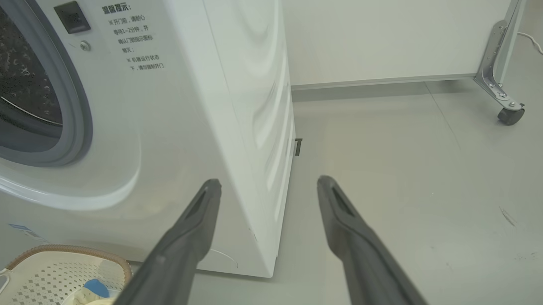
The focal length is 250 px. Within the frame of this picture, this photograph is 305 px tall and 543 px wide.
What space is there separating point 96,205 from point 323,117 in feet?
2.164

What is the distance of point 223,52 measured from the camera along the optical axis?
0.233 m

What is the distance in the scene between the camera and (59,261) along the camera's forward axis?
0.457m

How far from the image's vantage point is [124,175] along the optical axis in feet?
1.038

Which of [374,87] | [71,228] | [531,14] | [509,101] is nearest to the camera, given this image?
[71,228]

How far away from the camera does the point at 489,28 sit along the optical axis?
0.642 meters

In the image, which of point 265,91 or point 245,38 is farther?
point 265,91

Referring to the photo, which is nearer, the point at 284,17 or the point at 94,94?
the point at 94,94

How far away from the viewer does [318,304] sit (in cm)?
42.0

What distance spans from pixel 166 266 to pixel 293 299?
44.1cm

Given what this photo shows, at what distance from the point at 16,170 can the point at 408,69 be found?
957 mm

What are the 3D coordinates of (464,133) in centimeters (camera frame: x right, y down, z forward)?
(54.6, -5.3, 66.4)

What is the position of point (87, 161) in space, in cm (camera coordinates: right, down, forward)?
(-24.9, 1.2, 32.1)

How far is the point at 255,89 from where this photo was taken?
1.103 ft

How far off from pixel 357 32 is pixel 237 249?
0.644 meters

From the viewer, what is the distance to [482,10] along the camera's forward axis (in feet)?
2.013

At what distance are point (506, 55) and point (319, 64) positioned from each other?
546mm

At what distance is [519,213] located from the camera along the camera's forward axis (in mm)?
481

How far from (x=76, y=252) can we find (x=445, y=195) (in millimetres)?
764

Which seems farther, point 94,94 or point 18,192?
point 18,192

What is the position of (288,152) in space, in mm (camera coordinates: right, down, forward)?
(46, 2, 612)

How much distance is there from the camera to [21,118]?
37.6 cm

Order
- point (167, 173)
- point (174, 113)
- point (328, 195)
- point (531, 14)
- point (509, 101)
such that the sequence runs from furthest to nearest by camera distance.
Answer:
1. point (531, 14)
2. point (509, 101)
3. point (167, 173)
4. point (174, 113)
5. point (328, 195)
